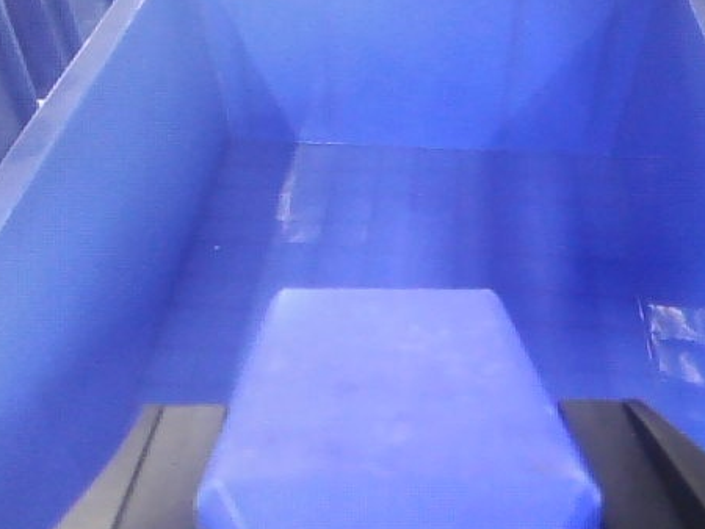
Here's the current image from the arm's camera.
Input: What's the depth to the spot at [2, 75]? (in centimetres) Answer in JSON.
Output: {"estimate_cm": 57.0}
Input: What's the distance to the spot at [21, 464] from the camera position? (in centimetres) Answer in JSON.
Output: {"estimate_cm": 35.0}
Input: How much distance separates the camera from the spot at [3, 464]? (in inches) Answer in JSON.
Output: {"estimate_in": 13.3}
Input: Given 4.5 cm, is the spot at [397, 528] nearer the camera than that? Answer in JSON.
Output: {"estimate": false}
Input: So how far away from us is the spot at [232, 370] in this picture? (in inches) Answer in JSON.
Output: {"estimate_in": 18.6}
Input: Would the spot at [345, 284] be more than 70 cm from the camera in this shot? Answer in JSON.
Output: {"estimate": false}
